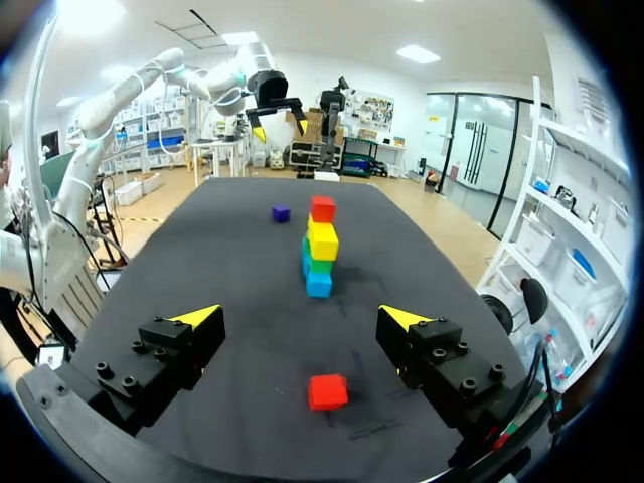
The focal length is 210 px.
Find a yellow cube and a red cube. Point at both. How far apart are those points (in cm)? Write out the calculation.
Yellow cube: at (323, 238), depth ≈ 27.6 cm
Red cube: at (327, 389), depth ≈ 15.6 cm
Offset across the image ≈ 13.7 cm
Depth offset = 27.6 - 15.6 = 12.0 cm
Total distance = sqrt(offset across the image^2 + depth offset^2) = sqrt(13.7^2 + 12.0^2) = 18.2 cm
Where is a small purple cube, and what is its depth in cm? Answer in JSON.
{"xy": [280, 211], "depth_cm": 47.5}
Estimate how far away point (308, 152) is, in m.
3.610
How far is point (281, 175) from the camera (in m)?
3.564
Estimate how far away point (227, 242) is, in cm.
39.9
